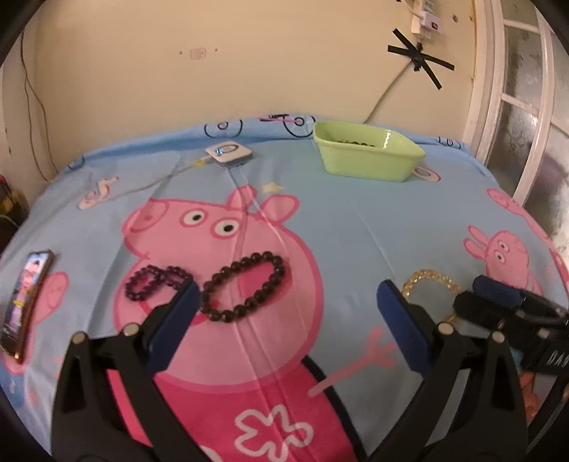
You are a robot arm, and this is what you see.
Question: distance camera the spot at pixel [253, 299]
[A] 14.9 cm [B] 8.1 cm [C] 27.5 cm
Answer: [A]

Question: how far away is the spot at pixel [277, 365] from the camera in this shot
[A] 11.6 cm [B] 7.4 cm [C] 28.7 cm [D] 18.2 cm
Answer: [A]

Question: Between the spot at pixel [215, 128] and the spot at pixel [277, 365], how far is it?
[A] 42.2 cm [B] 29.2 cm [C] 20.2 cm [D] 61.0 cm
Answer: [A]

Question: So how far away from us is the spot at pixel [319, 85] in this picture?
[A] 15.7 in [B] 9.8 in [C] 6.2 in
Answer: [A]

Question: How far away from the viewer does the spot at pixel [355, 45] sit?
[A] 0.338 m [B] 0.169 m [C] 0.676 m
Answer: [A]

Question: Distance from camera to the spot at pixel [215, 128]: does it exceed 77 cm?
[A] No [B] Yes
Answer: [A]

